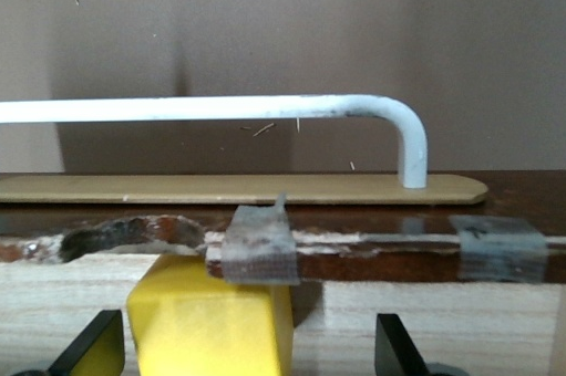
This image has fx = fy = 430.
**Taking the top-left corner as the origin, which would have the maximum y pixel coordinate, the white handle @ (186, 112) or the yellow block @ (215, 348)?**
The yellow block

**If an object at the centre and the white handle @ (186, 112) were listed from right to left, would the white handle @ (186, 112) be listed after or before the centre object?**
After

**Which way, left or right, should you tell someone standing behind the camera and facing the same way to turn so the white handle @ (186, 112) is straight ahead?**
Left

